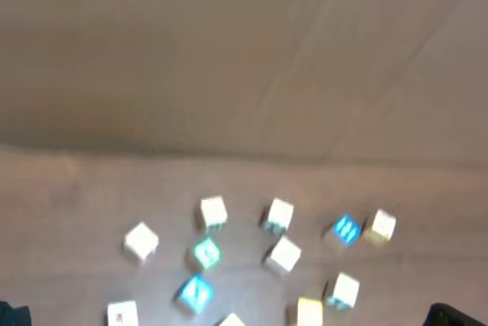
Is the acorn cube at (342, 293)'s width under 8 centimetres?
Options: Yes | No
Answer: Yes
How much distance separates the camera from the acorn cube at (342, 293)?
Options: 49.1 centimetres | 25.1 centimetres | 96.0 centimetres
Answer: 49.1 centimetres
